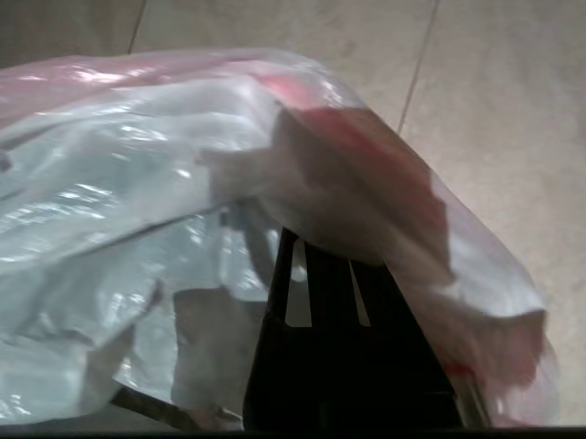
Seen from the camera, point 538,278 lies at a depth of thirty-eight centimetres.
Seen from the camera, point 3,50 lies at a depth of forty-five centimetres.
The segment joining point 572,114 and point 571,208 has a length of nine centimetres.
The depth at point 571,208 is thirty-seven centimetres.
Relative to the camera, point 582,88 sits at a depth of thirty-eight centimetres.
The distance between the lens and point 480,196 is thirty-eight centimetres.
The distance from the camera to point 552,125 comes out to thirty-eight centimetres.
A straight line from point 582,88 to point 3,50 would be sixty-two centimetres long.
